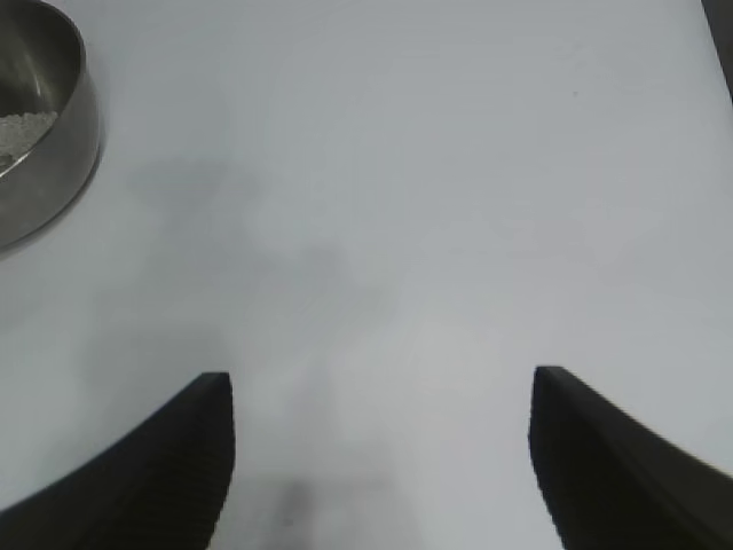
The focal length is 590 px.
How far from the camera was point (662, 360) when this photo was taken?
1.154 feet

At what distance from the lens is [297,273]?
1.254 feet

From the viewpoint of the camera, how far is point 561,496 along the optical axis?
106mm

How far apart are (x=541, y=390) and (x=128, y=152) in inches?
15.77

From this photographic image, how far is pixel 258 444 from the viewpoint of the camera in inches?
12.64

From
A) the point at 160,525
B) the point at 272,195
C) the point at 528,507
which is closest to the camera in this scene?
the point at 160,525

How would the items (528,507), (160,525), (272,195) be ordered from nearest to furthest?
(160,525) < (528,507) < (272,195)

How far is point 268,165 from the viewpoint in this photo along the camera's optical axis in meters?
0.431

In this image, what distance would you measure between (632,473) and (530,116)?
0.411 metres

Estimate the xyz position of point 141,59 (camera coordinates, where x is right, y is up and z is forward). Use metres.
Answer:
(-0.190, 0.169, 0.491)

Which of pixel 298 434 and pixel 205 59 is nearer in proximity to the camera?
pixel 298 434

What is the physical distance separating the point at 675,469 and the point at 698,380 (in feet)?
1.004

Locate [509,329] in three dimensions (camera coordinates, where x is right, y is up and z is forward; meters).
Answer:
(0.085, -0.041, 0.361)

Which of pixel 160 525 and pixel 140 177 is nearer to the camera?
pixel 160 525

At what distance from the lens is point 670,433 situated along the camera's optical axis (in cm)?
32.8

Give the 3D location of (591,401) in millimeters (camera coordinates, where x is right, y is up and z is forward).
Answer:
(39, -24, 103)

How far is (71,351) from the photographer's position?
1.150ft

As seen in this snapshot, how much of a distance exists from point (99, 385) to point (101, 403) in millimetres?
12

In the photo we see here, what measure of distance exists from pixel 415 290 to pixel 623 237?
0.148 m

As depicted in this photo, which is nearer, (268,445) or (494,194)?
(268,445)

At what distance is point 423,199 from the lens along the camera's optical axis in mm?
415

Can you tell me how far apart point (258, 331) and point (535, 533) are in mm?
188

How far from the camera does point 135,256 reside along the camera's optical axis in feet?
1.274
